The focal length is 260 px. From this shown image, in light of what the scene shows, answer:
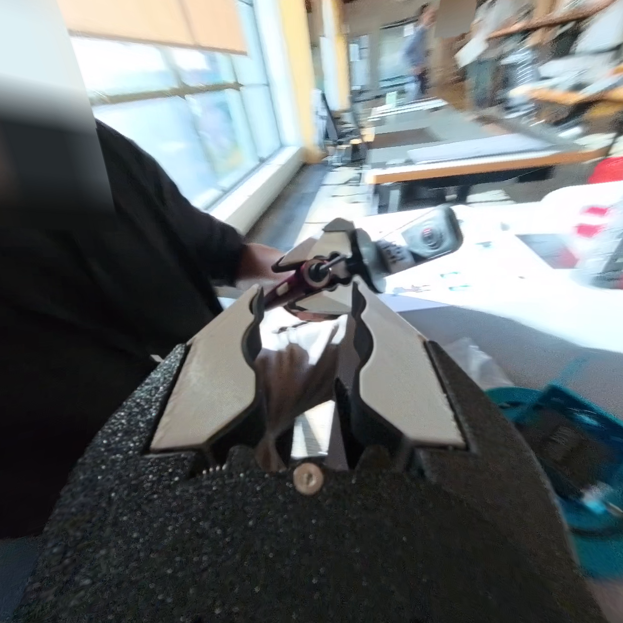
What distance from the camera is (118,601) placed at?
3.8cm

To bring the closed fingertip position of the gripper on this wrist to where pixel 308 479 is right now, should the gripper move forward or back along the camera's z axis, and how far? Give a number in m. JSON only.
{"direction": "back", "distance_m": 0.100}

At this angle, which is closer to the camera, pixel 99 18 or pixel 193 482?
pixel 193 482

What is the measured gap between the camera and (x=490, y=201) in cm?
232.2

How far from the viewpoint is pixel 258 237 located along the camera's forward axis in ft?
8.57

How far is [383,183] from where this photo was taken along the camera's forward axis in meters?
1.11

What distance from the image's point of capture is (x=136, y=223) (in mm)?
306

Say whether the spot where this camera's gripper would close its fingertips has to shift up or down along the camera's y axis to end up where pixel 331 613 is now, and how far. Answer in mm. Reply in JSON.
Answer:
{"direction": "down", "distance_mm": 58}

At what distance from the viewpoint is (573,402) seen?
0.20 meters

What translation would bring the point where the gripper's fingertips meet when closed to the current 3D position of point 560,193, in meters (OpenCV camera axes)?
(0.527, -0.235, 0.401)

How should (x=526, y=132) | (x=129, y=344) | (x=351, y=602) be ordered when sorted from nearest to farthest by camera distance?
(x=351, y=602) → (x=129, y=344) → (x=526, y=132)

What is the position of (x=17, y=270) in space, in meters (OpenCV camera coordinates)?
(-0.243, -0.034, 0.216)

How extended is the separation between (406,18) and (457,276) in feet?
22.24

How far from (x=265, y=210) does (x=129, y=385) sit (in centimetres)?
319.8

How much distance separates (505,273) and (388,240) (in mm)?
321

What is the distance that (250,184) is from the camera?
2.98 metres

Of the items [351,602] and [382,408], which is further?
[382,408]

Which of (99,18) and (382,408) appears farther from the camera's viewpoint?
(99,18)

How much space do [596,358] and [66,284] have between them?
59.4 cm

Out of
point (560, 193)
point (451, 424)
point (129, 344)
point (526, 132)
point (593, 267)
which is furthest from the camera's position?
point (526, 132)

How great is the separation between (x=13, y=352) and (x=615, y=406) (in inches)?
22.53

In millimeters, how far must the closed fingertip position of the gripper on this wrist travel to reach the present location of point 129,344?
252

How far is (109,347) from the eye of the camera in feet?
0.90

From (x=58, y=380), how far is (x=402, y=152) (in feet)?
4.75

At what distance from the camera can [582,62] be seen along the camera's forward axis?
2.05m

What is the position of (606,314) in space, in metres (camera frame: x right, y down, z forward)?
(0.418, 0.004, 0.370)

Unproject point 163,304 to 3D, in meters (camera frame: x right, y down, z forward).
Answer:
(-0.188, -0.009, 0.331)
